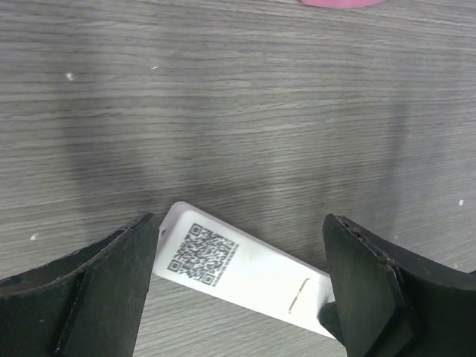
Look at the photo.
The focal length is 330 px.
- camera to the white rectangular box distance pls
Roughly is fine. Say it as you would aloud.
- One hundred fifty-eight millimetres.
